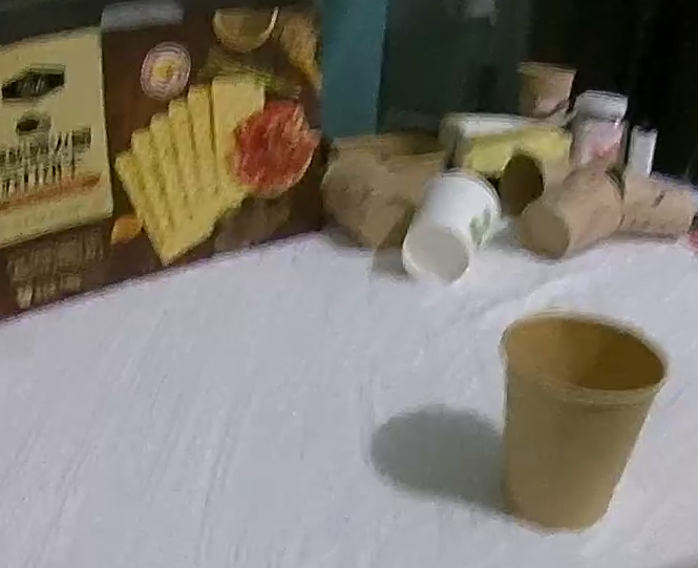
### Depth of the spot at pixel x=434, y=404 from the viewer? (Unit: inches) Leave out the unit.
14.2

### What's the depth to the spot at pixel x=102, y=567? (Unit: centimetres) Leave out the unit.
25.2

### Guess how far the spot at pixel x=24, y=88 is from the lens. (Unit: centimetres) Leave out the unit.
44.0

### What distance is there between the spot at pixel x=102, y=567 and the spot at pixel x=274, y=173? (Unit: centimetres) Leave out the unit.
40.1

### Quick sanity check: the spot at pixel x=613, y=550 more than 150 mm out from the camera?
yep

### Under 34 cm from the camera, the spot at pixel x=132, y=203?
nope

